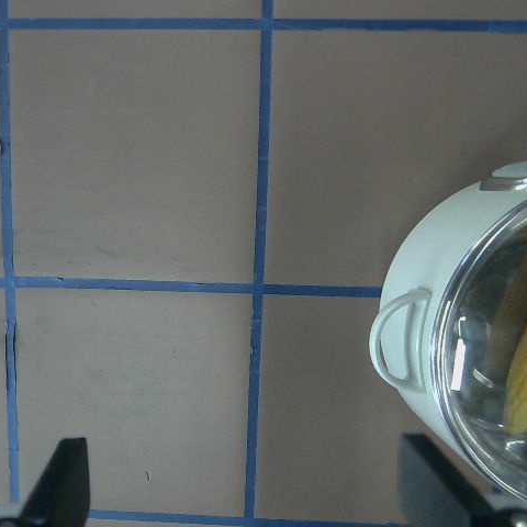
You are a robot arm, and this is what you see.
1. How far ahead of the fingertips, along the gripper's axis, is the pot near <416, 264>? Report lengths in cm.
approximately 23.2 centimeters
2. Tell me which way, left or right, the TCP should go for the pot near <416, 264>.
right
